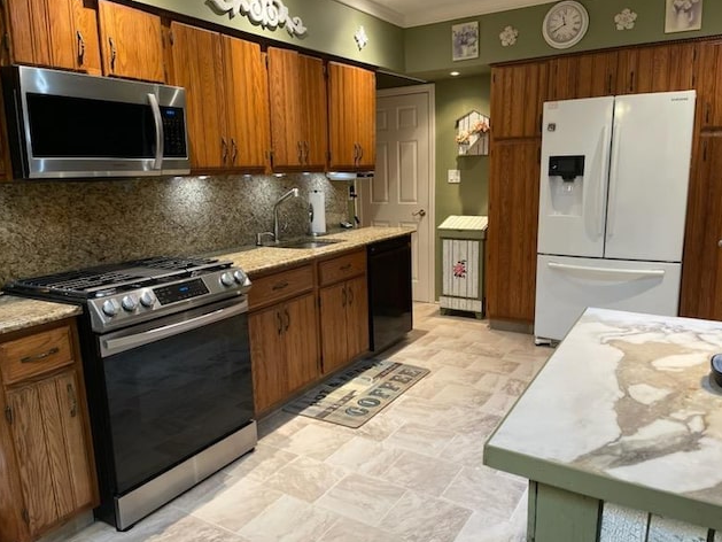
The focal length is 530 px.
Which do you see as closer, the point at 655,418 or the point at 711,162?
the point at 655,418

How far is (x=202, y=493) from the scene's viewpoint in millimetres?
2417

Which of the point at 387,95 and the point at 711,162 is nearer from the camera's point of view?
the point at 711,162

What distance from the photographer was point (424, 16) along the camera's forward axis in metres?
4.62

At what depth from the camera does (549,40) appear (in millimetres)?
4104

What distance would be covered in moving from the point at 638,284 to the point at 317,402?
237 centimetres

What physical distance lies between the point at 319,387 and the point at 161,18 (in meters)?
2.33

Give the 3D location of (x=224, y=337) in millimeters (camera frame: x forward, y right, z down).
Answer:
(2558, -653, 316)

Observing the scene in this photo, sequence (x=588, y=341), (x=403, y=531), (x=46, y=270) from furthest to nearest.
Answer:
1. (x=46, y=270)
2. (x=403, y=531)
3. (x=588, y=341)

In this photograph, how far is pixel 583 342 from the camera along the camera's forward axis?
153 cm

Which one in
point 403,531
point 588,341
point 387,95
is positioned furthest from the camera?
point 387,95

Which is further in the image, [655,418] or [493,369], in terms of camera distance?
[493,369]

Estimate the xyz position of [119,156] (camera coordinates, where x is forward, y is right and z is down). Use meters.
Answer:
(2.40, -1.08, -0.51)

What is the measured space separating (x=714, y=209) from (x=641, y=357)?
301 centimetres

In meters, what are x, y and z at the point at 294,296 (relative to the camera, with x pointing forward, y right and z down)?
(3.11, -0.39, 0.15)

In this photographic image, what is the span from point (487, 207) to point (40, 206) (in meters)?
3.70

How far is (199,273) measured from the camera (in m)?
2.46

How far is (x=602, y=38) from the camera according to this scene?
3.92m

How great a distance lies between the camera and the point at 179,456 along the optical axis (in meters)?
2.38

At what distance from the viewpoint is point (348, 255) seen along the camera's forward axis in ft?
11.8

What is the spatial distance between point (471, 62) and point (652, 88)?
1404mm

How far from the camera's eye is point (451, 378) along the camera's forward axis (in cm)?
364

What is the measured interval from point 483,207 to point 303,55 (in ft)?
7.66
